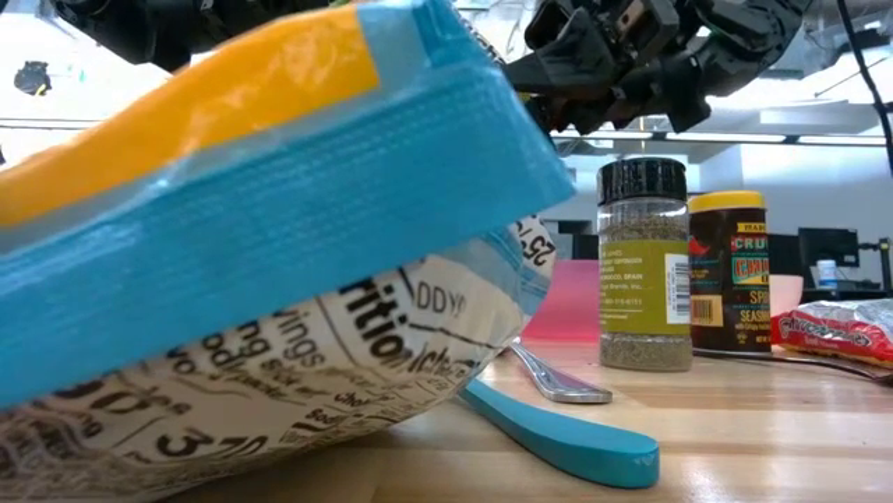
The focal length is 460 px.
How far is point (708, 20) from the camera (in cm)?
36.7
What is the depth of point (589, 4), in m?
0.348
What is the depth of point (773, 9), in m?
0.371
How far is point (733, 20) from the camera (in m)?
0.359
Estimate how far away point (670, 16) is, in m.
0.273
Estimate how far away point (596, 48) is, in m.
0.305
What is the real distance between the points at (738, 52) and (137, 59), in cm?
50.6
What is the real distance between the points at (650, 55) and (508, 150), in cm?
16.4
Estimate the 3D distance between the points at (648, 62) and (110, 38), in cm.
40.7
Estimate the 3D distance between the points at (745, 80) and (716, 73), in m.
0.025
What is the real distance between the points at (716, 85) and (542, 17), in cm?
16.9
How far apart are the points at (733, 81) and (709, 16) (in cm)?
6.0
